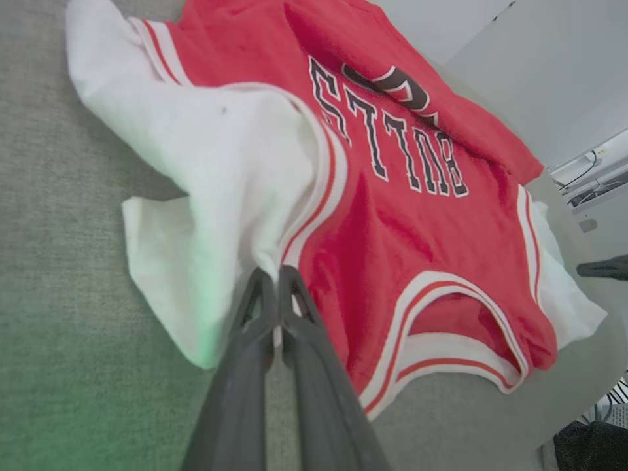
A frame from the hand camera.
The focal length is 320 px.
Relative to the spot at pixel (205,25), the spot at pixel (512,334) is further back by 7 centimetres.
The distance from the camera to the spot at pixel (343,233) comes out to 16 centimetres.
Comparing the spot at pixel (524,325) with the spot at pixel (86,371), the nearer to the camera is the spot at pixel (86,371).
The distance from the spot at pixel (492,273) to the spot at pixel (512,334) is 4 centimetres.
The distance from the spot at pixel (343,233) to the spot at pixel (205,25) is 13 centimetres.
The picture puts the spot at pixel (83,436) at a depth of 10 centimetres.
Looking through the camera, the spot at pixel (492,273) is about 25 centimetres away.
